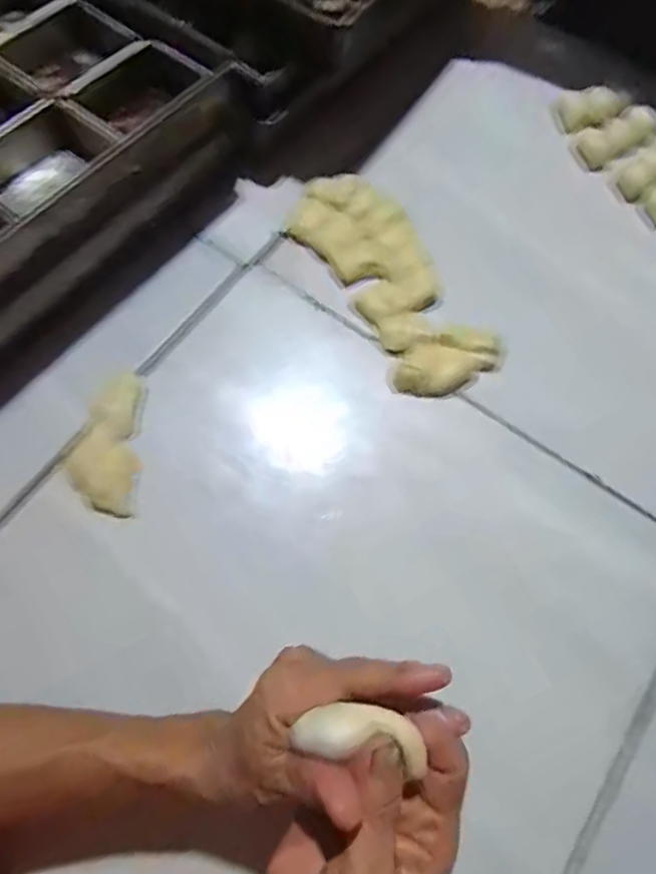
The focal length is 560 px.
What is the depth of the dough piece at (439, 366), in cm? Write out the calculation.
Opposite edges: (390, 382), (498, 340)
Real size ~ 10.9 cm
Size in pixels = sqrt((498 - 390)**2 + (382 - 340)**2) = 116 px
Distance from the camera = focal length * real size / size in pixels = 560 * 10.9 / 116 = 52.6 cm
